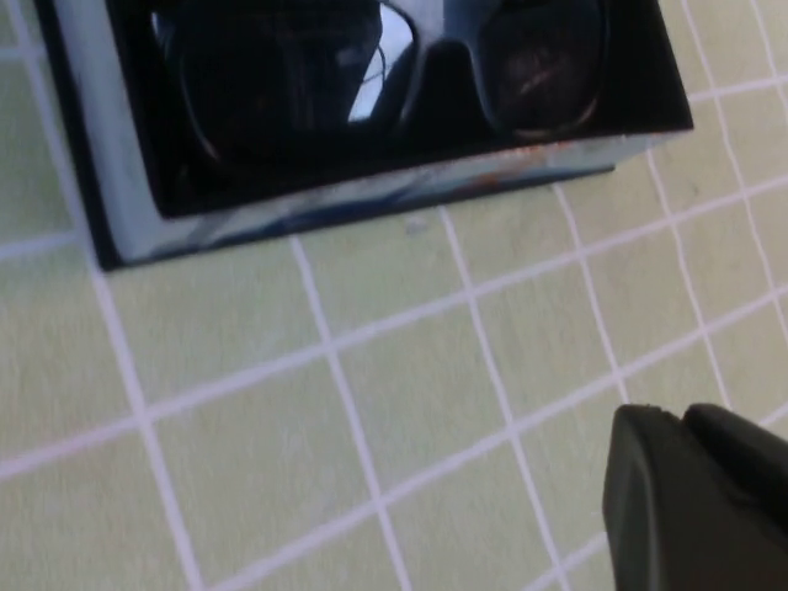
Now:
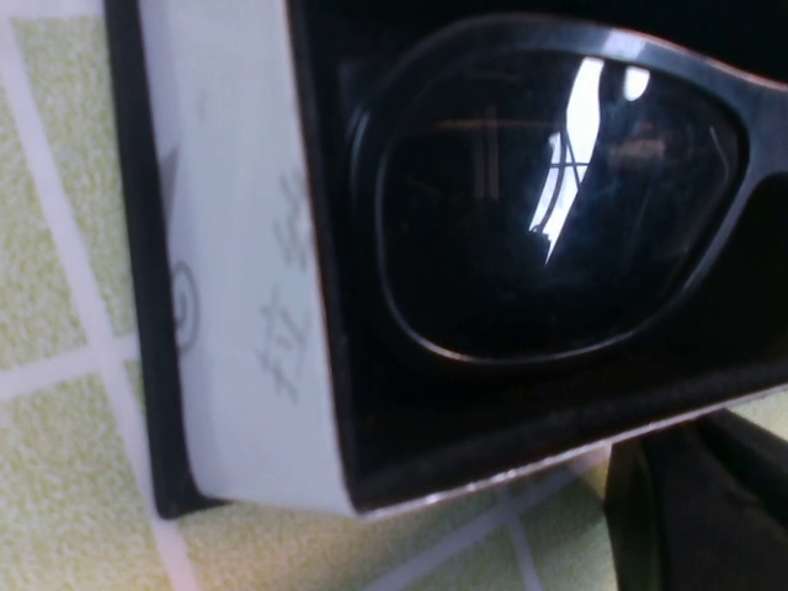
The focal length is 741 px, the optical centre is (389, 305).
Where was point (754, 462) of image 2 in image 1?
on the gripper
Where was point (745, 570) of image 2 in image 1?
on the gripper
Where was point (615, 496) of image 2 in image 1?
on the gripper
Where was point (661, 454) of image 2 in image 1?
on the gripper
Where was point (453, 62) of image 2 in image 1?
out of view
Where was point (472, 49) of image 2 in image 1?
out of view
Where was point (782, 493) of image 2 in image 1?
on the gripper
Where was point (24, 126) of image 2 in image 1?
out of view
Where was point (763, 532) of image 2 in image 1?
on the gripper
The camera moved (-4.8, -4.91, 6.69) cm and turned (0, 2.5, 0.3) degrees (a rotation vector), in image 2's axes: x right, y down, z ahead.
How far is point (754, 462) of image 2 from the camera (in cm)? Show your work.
In image 1: it moves with the camera, so can't triangulate
Depth by eye ≈ 9.2 cm
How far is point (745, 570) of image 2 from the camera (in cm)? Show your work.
In image 1: it moves with the camera, so can't triangulate
Depth by eye ≈ 7.0 cm
